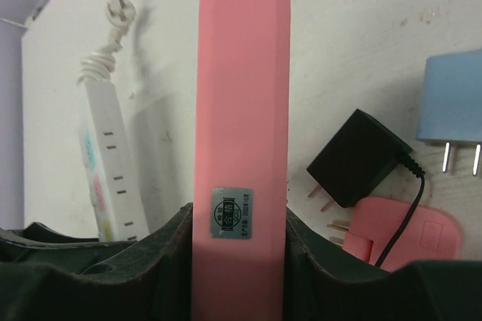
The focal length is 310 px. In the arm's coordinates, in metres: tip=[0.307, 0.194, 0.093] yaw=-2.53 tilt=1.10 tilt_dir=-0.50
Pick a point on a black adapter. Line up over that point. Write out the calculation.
Black adapter: pixel (363, 153)
Going straight down, the gripper lands at: (321, 202)
Offset right in the image ≈ 0.038 m
Offset up in the image ≈ 0.030 m
Image right, in the arm's axes = (cos(yaw), sin(yaw)) = (cos(-2.53), sin(-2.53)) = (-0.819, -0.574)
Image up, in the arm's axes = (-sin(yaw), cos(yaw)) = (0.574, -0.819)
Move = offset right · image right + offset up · image up = 0.038 · (-0.819, -0.574) + 0.030 · (0.574, -0.819) = (-0.014, -0.046) m
Goal = tip + move = (0.307, 0.194) + (-0.014, -0.046) = (0.293, 0.148) m
Length of the move = √((-0.014)² + (-0.046)²) = 0.048 m
Lined up before moving (within 0.02 m)? 0.048 ≥ 0.02, so no
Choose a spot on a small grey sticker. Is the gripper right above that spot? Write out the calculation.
Small grey sticker: pixel (230, 199)
Going straight down, the gripper lands at: (321, 202)
Offset right in the image ≈ 0.034 m (as if seen from straight overhead; perspective puts the point's pixel left of the landing spot)
Offset up in the image ≈ 0.007 m
Image right, in the arm's axes = (cos(yaw), sin(yaw)) = (cos(-2.53), sin(-2.53)) = (-0.819, -0.574)
Image up, in the arm's axes = (-sin(yaw), cos(yaw)) = (0.574, -0.819)
Move = offset right · image right + offset up · image up = 0.034 · (-0.819, -0.574) + 0.007 · (0.574, -0.819) = (-0.024, -0.025) m
Goal = tip + move = (0.307, 0.194) + (-0.024, -0.025) = (0.283, 0.169) m
Length of the move = √((-0.024)² + (-0.025)²) = 0.035 m
Lined up (within 0.02 m)? 0.035 ≥ 0.02, so no
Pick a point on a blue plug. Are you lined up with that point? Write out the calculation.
Blue plug: pixel (477, 80)
Going straight down, the gripper lands at: (321, 202)
Offset right in the image ≈ 0.091 m
Offset up in the image ≈ 0.061 m
Image right, in the arm's axes = (cos(yaw), sin(yaw)) = (cos(-2.53), sin(-2.53)) = (-0.819, -0.574)
Image up, in the arm's axes = (-sin(yaw), cos(yaw)) = (0.574, -0.819)
Move = offset right · image right + offset up · image up = 0.091 · (-0.819, -0.574) + 0.061 · (0.574, -0.819) = (-0.040, -0.102) m
Goal = tip + move = (0.307, 0.194) + (-0.040, -0.102) = (0.267, 0.092) m
Length of the move = √((-0.040)² + (-0.102)²) = 0.110 m
Lined up (within 0.02 m)? 0.110 ≥ 0.02, so no
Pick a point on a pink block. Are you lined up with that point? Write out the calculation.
Pink block: pixel (243, 25)
Going straight down, the gripper lands at: (321, 202)
Offset right in the image ≈ 0.039 m (as if seen from straight overhead; perspective puts the point's pixel left of the landing spot)
Offset up in the image ≈ 0.061 m
Image right, in the arm's axes = (cos(yaw), sin(yaw)) = (cos(-2.53), sin(-2.53)) = (-0.819, -0.574)
Image up, in the arm's axes = (-sin(yaw), cos(yaw)) = (0.574, -0.819)
Move = offset right · image right + offset up · image up = 0.039 · (-0.819, -0.574) + 0.061 · (0.574, -0.819) = (0.003, -0.072) m
Goal = tip + move = (0.307, 0.194) + (0.003, -0.072) = (0.310, 0.122) m
Length of the move = √(0.003² + (-0.072)²) = 0.072 m
Lined up (within 0.02 m)? 0.072 ≥ 0.02, so no
